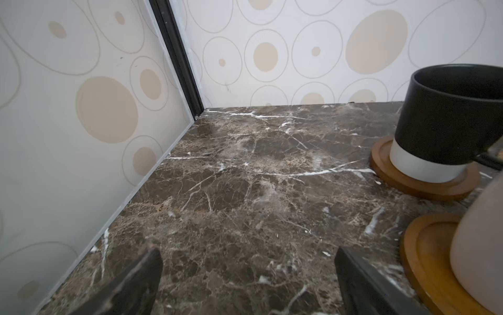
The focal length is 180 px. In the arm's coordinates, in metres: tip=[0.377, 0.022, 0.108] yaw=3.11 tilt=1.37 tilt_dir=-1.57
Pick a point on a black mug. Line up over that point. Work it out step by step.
Black mug: pixel (449, 126)
Spot straight below the gripper: (264, 313)
Offset right in the picture ≈ 0.191 m
Offset up in the picture ≈ 0.102 m
Picture right, in the arm's axes = (cos(yaw), sin(yaw)) = (cos(3.11), sin(3.11)) = (-1.000, 0.032)
Picture up, in the arm's axes = (-sin(yaw), cos(yaw)) = (-0.032, -1.000)
Move = offset right × picture right + offset up × picture up = 0.191 × (-1.000, 0.032) + 0.102 × (-0.032, -1.000) = (-0.194, -0.096) m
Goal = tip + move = (0.377, 0.022) + (-0.194, -0.096) = (0.183, -0.074) m
Distance to move = √((-0.194)² + (-0.096)²) = 0.216 m
Lined up before the move (within 0.02 m)? 0.216 ≥ 0.02, so no
